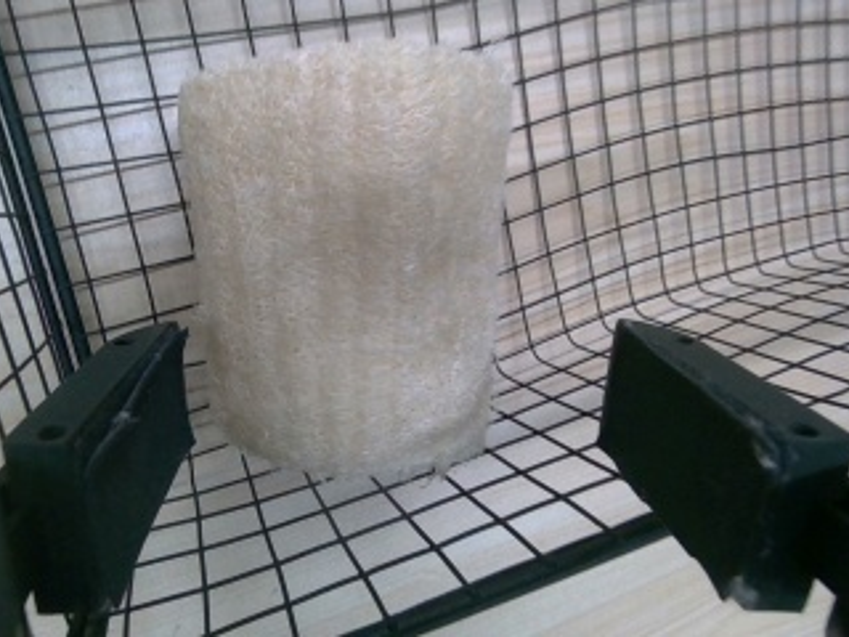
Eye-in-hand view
Query: How wide should I open the fingers to get around the loofah?
Result: 0.057 meters
Query: Report the depth value at the loofah.
Result: 0.092 meters
